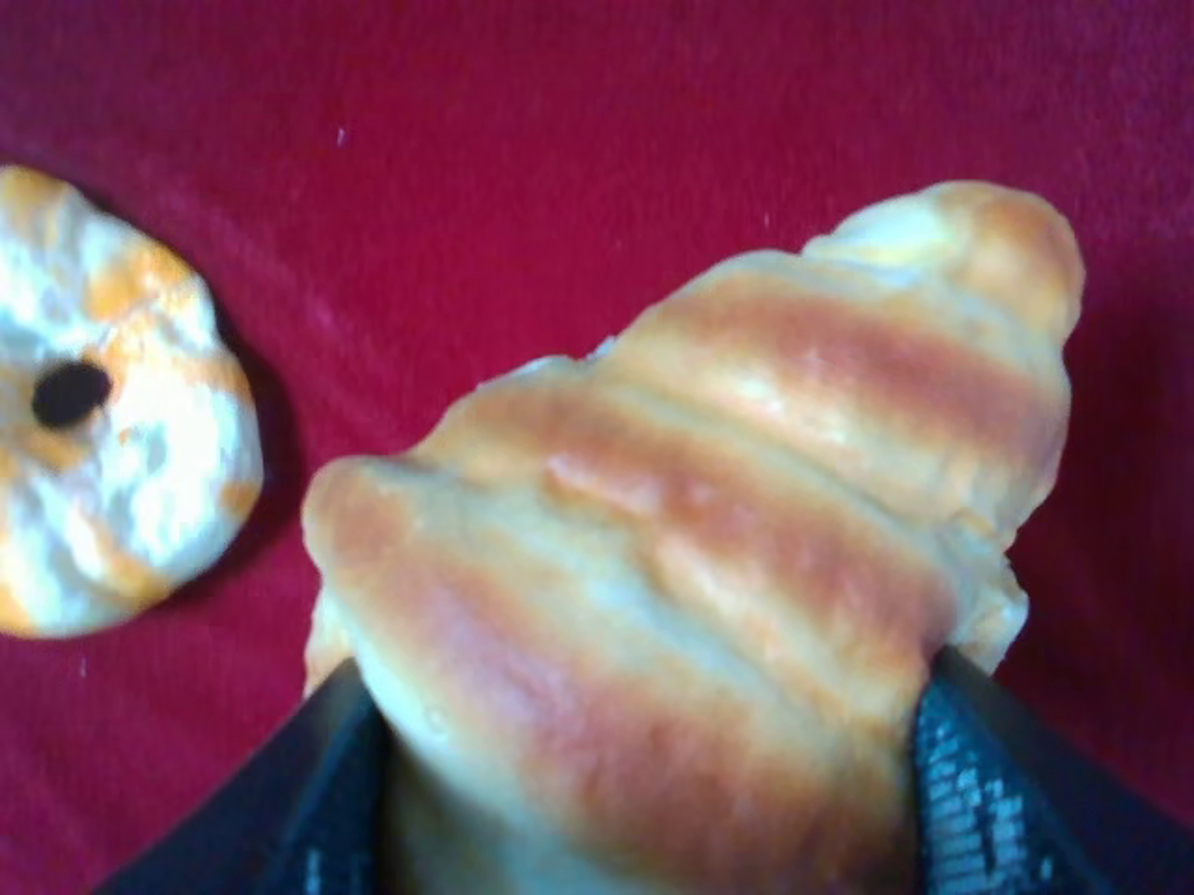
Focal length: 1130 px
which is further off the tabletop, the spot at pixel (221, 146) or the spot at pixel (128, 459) spot at pixel (128, 459)
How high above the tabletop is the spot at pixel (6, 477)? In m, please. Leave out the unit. 0.034
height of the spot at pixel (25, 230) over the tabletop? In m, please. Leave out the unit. 0.018
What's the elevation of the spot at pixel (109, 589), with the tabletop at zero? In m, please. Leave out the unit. 0.027
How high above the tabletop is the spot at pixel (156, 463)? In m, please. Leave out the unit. 0.020
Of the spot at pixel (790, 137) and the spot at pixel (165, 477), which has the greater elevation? spot at pixel (165, 477)
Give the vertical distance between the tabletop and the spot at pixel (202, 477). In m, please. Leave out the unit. 0.019
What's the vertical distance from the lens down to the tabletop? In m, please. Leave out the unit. 0.273
